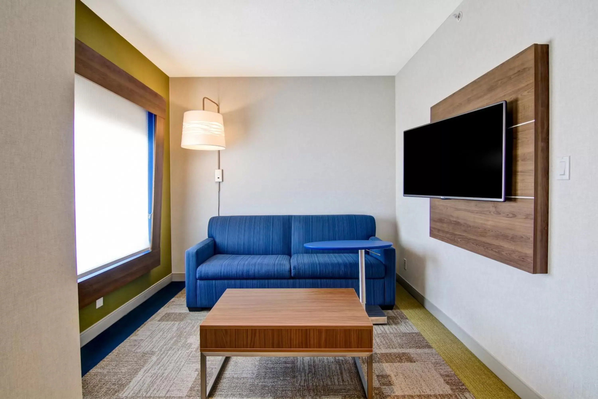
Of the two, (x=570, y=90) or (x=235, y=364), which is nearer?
(x=570, y=90)

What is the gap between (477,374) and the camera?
188 cm

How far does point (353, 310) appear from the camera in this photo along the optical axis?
73.6 inches

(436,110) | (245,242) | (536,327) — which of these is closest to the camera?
(536,327)

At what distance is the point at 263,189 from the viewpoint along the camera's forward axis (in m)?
3.74

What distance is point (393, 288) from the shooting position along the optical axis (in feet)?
9.37

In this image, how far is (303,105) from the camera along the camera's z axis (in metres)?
3.72

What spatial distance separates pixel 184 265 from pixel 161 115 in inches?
73.7

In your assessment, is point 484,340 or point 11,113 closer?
point 11,113

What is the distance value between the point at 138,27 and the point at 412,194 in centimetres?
282

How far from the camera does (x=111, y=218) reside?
254cm

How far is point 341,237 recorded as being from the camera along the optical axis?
3.44 m

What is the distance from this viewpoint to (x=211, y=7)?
2307 mm

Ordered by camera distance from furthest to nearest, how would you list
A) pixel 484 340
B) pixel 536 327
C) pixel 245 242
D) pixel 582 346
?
1. pixel 245 242
2. pixel 484 340
3. pixel 536 327
4. pixel 582 346

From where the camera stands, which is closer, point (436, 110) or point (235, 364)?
point (235, 364)

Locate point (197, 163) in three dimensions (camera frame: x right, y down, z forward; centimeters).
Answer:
(-127, -44, 374)

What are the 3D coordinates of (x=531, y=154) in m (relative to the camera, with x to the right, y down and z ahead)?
(1.19, -0.23, 1.54)

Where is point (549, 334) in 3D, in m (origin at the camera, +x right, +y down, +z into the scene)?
(1.24, 0.67, 1.49)

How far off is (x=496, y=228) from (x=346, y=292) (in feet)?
3.49

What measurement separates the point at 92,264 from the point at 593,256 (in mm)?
3001

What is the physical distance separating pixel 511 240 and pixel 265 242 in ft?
7.72

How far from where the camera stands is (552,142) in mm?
1467

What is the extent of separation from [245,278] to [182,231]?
139cm
